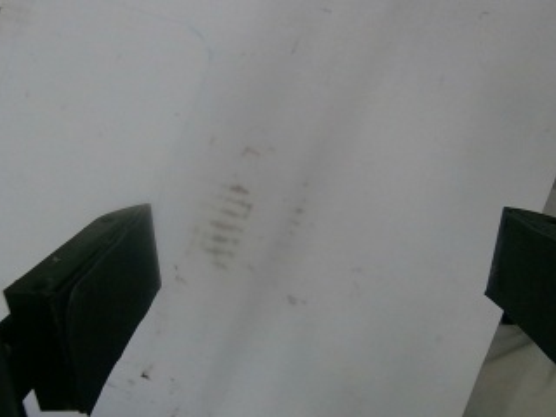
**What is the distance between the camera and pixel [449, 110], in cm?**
30.6

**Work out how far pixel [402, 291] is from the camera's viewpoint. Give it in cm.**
30.7

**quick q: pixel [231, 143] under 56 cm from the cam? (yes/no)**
Yes.

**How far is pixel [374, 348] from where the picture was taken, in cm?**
30.8

